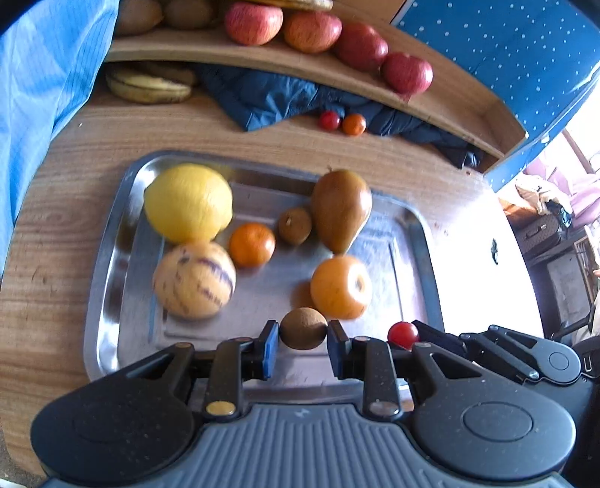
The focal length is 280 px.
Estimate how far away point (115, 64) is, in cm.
20.1
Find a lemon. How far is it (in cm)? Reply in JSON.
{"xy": [188, 205], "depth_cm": 16.1}
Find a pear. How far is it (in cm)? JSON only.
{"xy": [342, 199], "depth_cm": 21.4}
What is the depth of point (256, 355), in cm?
10.0
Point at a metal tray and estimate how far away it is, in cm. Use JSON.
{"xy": [128, 326], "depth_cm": 15.9}
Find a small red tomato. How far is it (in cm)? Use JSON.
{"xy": [403, 334], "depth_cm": 19.0}
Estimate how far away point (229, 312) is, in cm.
19.2
